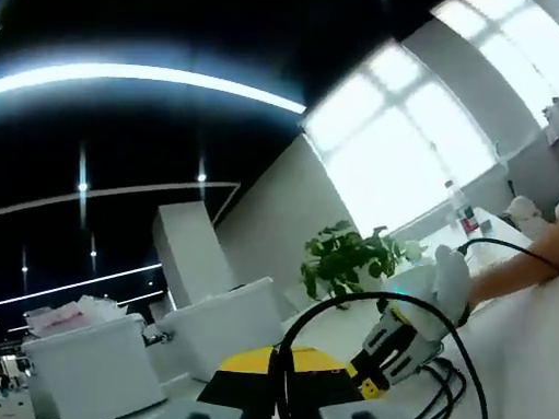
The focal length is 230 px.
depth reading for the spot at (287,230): 3.34 m.
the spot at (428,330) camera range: 0.15 m.
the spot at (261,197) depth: 3.70 m.
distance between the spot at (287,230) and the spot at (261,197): 0.72 m.
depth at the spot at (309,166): 2.98 m.
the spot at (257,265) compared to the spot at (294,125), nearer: The spot at (294,125).
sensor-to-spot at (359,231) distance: 2.58 m.
